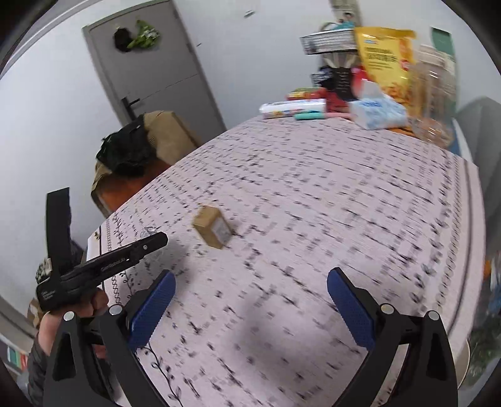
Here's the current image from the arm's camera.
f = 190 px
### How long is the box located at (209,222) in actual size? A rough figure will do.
approx. 52 mm

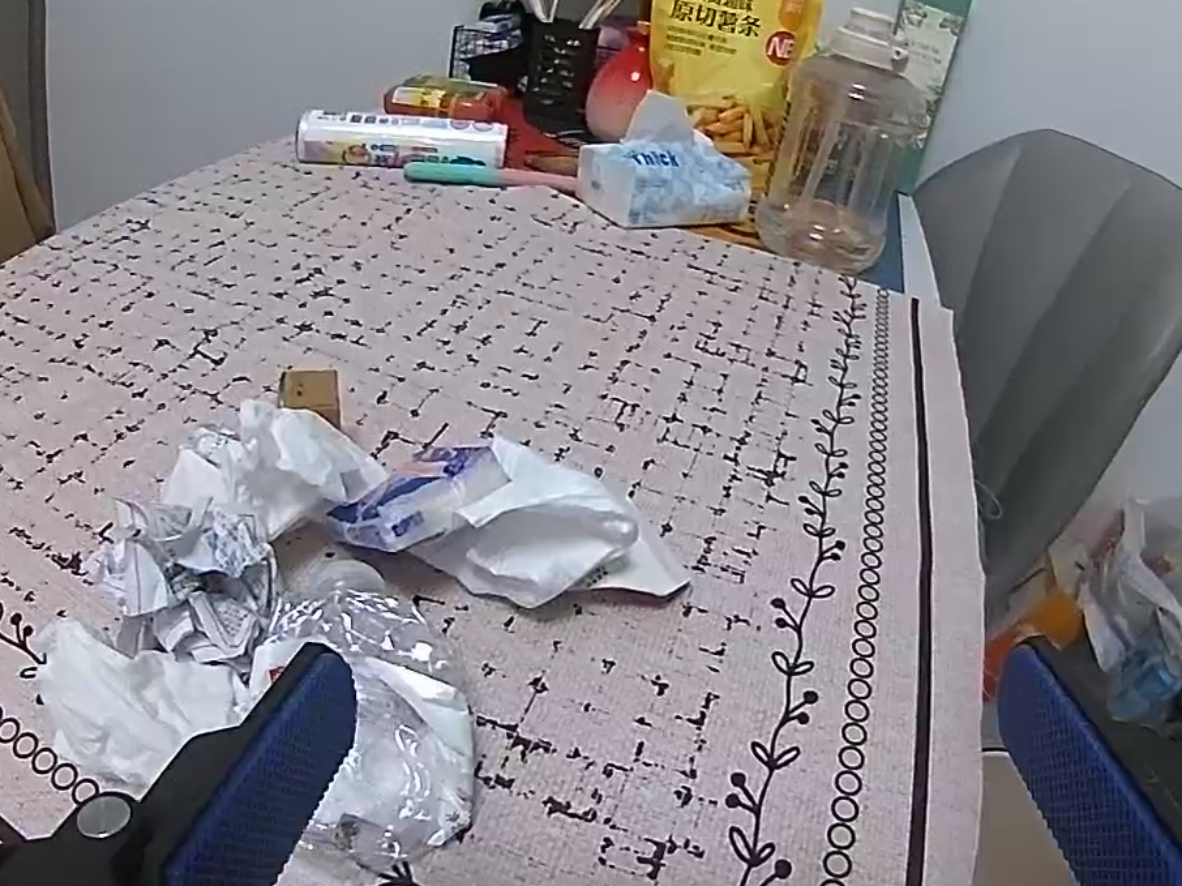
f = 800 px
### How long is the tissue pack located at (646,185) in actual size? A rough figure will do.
approx. 155 mm

